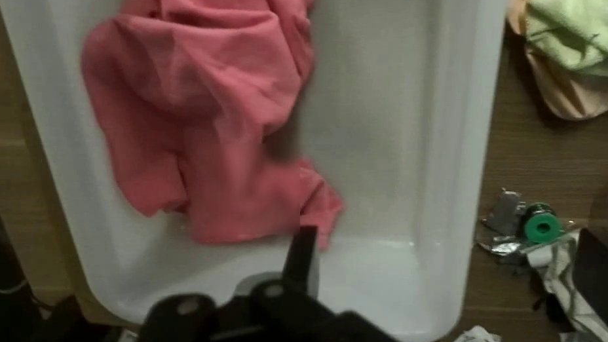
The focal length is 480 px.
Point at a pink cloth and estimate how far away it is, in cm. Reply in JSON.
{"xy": [197, 61], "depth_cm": 27.5}
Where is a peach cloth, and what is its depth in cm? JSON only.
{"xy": [579, 95], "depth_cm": 57.4}
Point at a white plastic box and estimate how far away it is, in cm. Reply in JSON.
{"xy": [407, 16], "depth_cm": 33.8}
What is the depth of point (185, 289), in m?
0.382
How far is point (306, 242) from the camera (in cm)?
14.2
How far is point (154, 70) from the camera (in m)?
0.308
